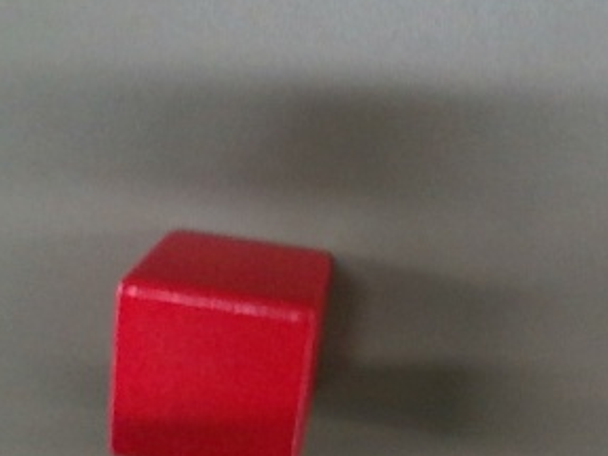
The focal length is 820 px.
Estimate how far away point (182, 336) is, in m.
0.202
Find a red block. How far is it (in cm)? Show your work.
Pixel: (216, 313)
Endpoints: (116, 337), (314, 368)
Size in pixels = sqrt((314 - 116)**2 + (368 - 337)**2) = 200 px
Actual size ~ 5.0 cm
Distance from the camera = focal length * actual size / size in pixels = 820 * 5.0 / 200 = 20.5 cm
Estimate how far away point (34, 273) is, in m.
0.248
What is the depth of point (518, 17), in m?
0.222
